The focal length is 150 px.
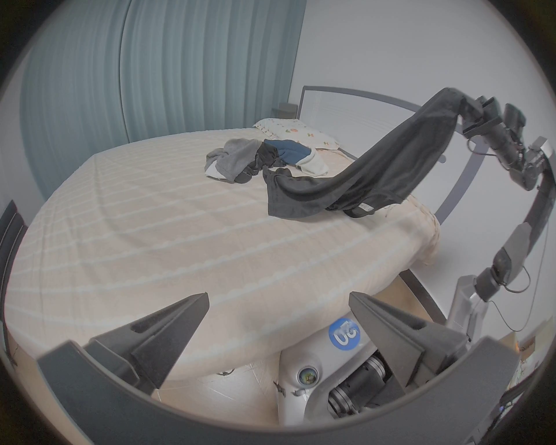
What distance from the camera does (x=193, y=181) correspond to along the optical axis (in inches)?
18.38

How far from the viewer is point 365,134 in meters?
0.755

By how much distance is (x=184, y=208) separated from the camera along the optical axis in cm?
36.8

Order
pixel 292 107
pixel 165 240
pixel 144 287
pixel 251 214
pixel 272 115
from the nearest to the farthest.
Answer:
pixel 144 287
pixel 165 240
pixel 251 214
pixel 292 107
pixel 272 115

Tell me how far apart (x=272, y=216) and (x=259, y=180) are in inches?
7.79

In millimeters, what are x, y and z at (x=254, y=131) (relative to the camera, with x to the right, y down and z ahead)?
(-184, -734, 1104)

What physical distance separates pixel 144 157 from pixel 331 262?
0.968 m

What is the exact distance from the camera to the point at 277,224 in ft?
1.230

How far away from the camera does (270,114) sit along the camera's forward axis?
1535 millimetres

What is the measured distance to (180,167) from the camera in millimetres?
534

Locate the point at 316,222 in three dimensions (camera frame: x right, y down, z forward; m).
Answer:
(0.105, 0.000, 0.399)

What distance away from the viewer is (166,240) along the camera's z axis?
0.288 m

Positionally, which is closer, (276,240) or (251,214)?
(276,240)

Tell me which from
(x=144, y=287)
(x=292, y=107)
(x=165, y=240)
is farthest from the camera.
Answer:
(x=292, y=107)

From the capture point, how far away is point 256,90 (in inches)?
49.22

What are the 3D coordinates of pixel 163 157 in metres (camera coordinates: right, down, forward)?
(-0.568, -0.321, 0.602)

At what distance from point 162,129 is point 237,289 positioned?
1.658 meters

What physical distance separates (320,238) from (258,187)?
261 mm

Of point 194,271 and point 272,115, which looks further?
point 272,115

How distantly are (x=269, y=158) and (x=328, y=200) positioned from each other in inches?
13.64

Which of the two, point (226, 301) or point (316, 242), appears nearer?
point (226, 301)

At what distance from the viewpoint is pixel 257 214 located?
391 mm

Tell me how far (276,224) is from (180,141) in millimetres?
932
